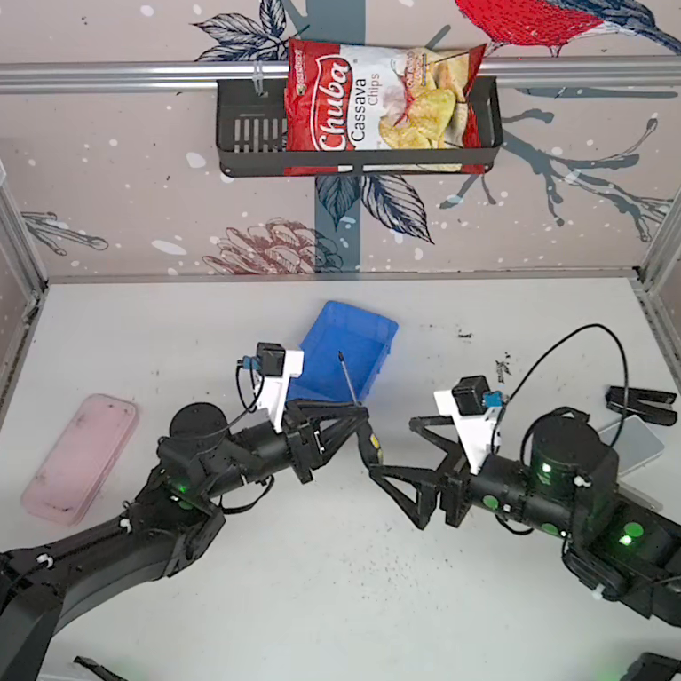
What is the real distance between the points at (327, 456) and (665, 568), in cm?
33.4
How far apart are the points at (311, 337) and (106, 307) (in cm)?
41.5
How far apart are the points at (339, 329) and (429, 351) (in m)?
0.160
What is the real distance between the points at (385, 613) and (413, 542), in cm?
10.5
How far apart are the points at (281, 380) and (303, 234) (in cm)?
57.1
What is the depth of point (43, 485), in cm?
93.5
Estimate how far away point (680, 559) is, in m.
0.542
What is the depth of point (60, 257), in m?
1.238
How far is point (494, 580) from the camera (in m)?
0.867
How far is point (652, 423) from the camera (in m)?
1.018
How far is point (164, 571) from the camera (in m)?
0.615
